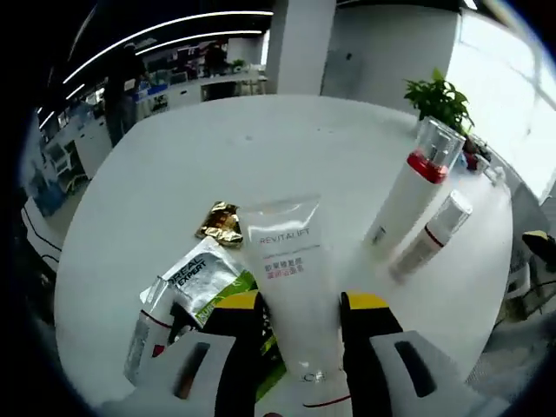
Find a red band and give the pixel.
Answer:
(157, 321)

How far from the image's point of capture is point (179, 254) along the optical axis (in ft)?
0.595

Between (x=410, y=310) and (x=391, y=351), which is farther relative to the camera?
(x=410, y=310)

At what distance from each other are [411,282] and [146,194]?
1.398 ft

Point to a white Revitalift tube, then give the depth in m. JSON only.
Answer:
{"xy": [291, 287], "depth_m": 0.095}

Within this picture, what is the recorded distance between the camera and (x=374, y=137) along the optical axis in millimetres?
511

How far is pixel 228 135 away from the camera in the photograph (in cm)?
40.6

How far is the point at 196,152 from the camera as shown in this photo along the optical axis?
0.339m

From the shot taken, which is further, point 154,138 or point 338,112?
point 338,112

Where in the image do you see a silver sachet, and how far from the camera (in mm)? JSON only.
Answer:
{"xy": [201, 278], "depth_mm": 165}

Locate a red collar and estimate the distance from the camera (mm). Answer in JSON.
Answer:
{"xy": [426, 168], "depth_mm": 122}

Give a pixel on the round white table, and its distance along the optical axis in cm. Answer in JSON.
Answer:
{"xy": [261, 156], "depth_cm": 34.0}

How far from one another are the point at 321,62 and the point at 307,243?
292.2 centimetres

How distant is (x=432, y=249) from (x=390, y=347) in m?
0.124

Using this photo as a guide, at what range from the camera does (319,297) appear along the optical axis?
0.318 ft

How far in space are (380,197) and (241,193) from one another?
229 mm

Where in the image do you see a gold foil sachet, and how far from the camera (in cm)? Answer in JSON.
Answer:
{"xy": [220, 223], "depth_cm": 21.8}

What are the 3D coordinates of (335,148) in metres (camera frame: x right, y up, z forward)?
(0.094, 0.153, 0.404)

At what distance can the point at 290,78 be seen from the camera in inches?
80.38

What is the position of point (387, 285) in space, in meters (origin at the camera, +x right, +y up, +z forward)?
(0.106, -0.083, 0.184)

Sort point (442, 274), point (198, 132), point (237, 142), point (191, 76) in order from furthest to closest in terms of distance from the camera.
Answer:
point (191, 76)
point (198, 132)
point (237, 142)
point (442, 274)

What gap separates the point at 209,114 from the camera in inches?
21.16

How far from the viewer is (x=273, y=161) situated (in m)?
0.332
